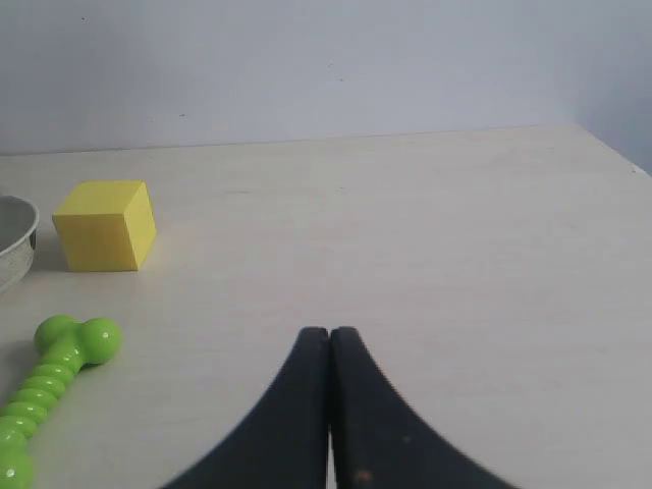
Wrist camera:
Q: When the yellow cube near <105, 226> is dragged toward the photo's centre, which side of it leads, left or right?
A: right
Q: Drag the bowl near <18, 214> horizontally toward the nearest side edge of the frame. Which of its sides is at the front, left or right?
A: left
